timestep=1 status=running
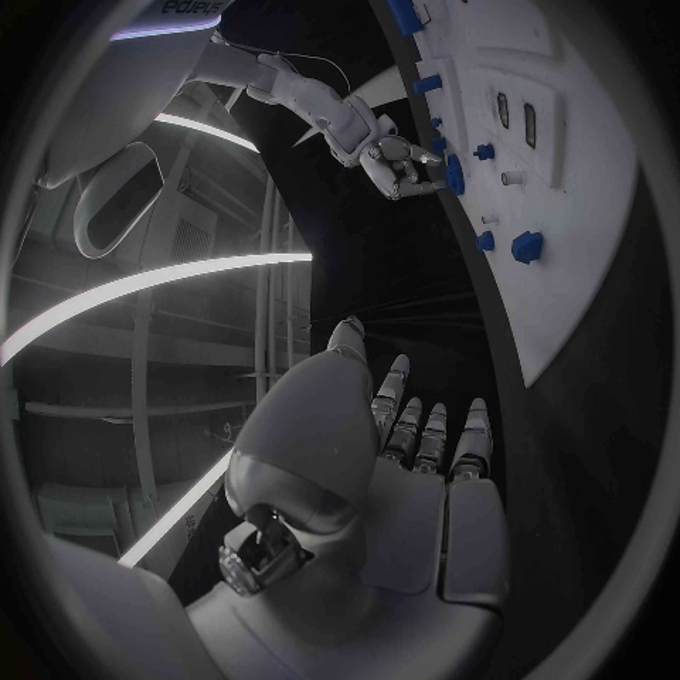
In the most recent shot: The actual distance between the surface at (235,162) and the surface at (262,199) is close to 0.7 m.
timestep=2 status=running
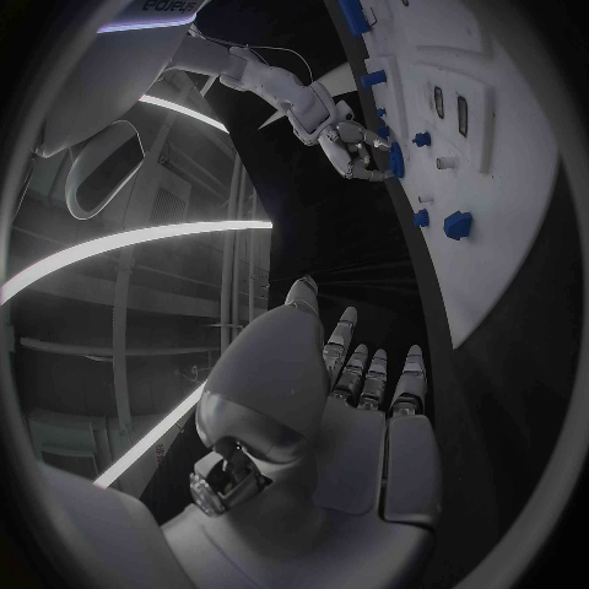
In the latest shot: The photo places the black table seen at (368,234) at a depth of 1.1 m.
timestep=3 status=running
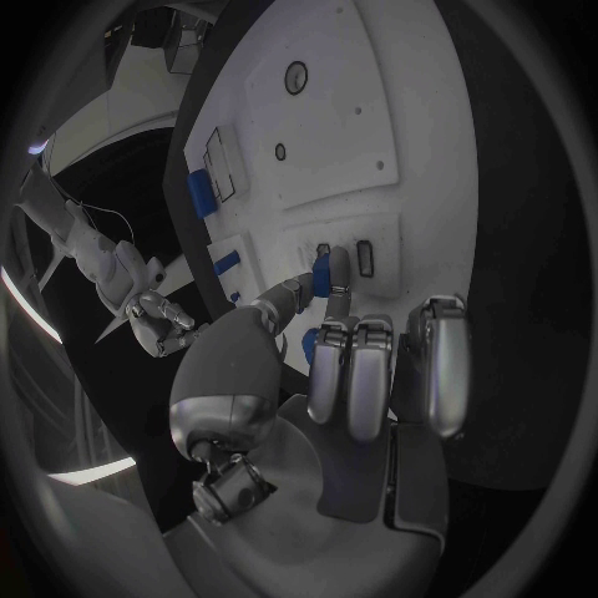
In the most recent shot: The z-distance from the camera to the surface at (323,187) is 0.1 m.
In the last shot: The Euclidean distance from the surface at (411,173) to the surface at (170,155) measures 0.5 m.
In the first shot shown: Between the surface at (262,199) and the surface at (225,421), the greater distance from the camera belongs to the surface at (262,199).
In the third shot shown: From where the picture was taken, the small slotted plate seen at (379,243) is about 0.1 m away.
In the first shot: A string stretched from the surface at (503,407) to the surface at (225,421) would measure 2.7 m.
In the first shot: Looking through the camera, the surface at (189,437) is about 1.8 m away.
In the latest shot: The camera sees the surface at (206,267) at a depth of 0.4 m.
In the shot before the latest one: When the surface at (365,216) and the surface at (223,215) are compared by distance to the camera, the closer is the surface at (365,216).
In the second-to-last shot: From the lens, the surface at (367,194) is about 1.2 m away.
